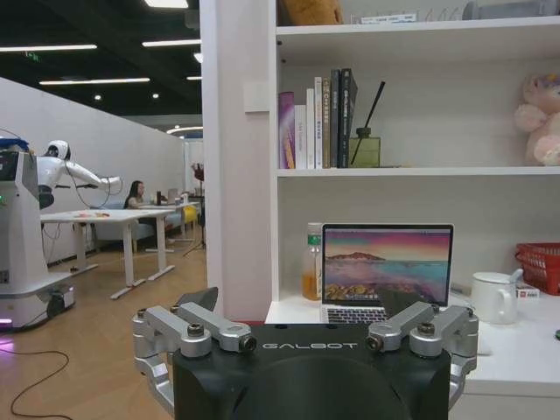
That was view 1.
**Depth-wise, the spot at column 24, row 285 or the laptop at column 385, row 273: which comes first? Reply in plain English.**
The laptop at column 385, row 273 is closer to the camera.

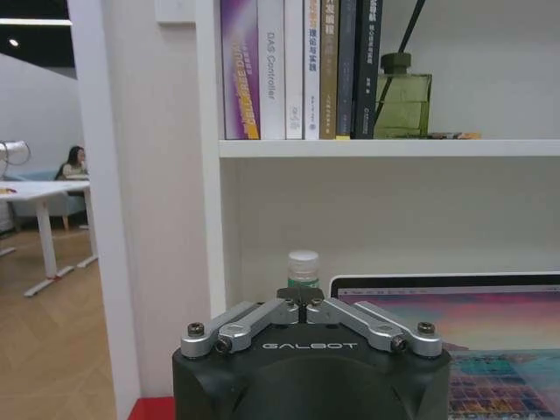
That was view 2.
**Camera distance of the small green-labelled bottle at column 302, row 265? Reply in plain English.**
Estimated at 43.3 centimetres.

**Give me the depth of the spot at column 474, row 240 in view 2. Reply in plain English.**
66.6 centimetres or so.

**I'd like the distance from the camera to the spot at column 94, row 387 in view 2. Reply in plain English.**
Depth: 158.5 centimetres.

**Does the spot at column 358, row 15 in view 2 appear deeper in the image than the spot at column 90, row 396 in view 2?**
No.

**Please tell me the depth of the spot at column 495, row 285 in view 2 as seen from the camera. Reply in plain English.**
34.2 centimetres from the camera.

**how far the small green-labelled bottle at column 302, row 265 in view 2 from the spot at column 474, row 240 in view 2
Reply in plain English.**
I'd say 41.8 centimetres.

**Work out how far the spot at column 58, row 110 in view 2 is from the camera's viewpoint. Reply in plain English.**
That's 483.4 centimetres.

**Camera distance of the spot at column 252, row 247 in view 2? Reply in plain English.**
Somewhere near 64.8 centimetres.

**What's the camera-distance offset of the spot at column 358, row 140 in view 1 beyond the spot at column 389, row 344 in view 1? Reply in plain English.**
Estimated 83.7 centimetres.

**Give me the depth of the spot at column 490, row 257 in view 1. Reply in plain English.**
Looks like 109.5 centimetres.

